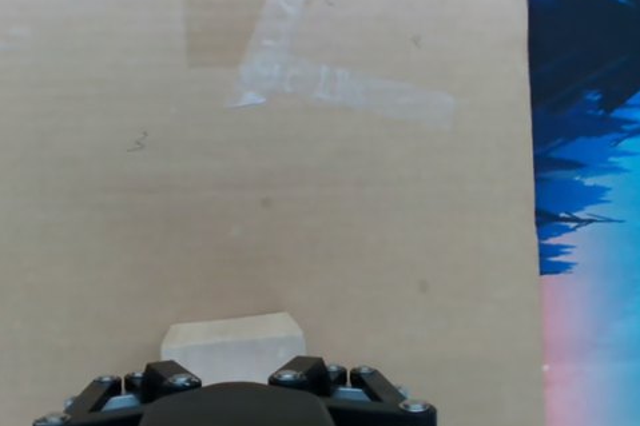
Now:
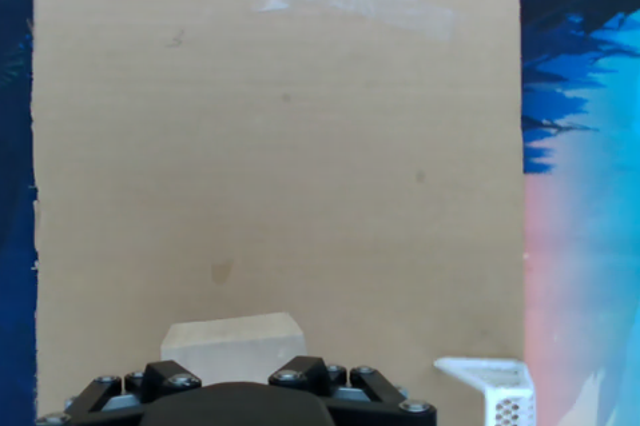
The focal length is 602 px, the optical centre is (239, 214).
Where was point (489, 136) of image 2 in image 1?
[500, 237]
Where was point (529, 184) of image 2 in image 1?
[547, 286]
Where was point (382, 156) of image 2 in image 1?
[380, 266]
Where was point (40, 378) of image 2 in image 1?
out of view
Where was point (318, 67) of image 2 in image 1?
[302, 167]
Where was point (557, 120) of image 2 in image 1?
[577, 213]
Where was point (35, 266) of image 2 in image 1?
out of view
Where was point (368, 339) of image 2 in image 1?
out of view
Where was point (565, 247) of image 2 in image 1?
[591, 357]
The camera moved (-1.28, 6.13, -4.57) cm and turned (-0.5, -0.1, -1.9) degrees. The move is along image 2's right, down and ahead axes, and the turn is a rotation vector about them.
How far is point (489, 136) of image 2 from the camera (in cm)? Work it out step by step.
Match in image 1: (500, 237)
Lens distortion: small
With the camera's turn undone = (500, 237) rotated by (0.5, 0.1, 1.9) degrees = (500, 240)
Parallax in y = 240 - 136 = 104 px
Pixels from centre = 240 - 214 = 26 px
Depth = (focal length * move down - pixels from centre * move ahead) / parallax = (602 * 6.13 - 26 * (-4.57)) / 104 = (3690.26 - (-118.82)) / 104 = 3809.08 / 104 = 36.6 cm
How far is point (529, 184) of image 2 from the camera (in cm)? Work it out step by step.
Match in image 1: (547, 286)
Lens distortion: small
With the camera's turn undone = (547, 286) rotated by (0.5, 0.1, 1.9) degrees = (546, 291)
Parallax in y = 291 - 184 = 107 px
Pixels from centre = 291 - 214 = 77 px
Depth = (focal length * move down - pixels from centre * move ahead) / parallax = (602 * 6.13 - 77 * (-4.57)) / 107 = (3690.26 - (-351.89)) / 107 = 4042.15 / 107 = 37.8 cm
